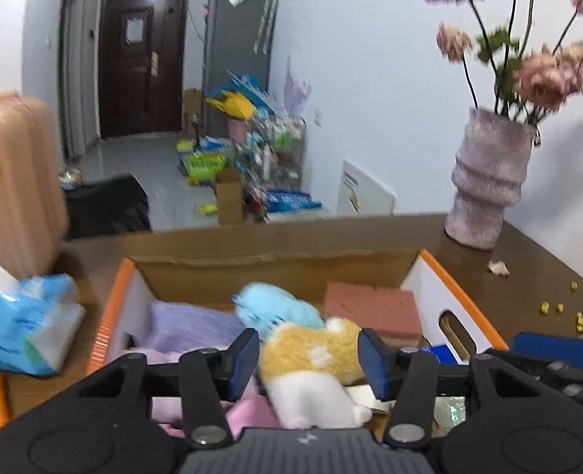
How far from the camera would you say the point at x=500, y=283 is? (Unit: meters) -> The camera is 0.452 m from the point at x=500, y=283.
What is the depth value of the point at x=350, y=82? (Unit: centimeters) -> Approximately 140.8 cm.
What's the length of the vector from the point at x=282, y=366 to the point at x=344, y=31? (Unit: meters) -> Best guess: 1.608 m.
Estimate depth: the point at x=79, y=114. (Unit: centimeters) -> 307.8 cm.
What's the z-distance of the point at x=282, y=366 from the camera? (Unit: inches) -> The camera is 9.5 in from the point at x=282, y=366.
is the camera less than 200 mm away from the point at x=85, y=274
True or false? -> false
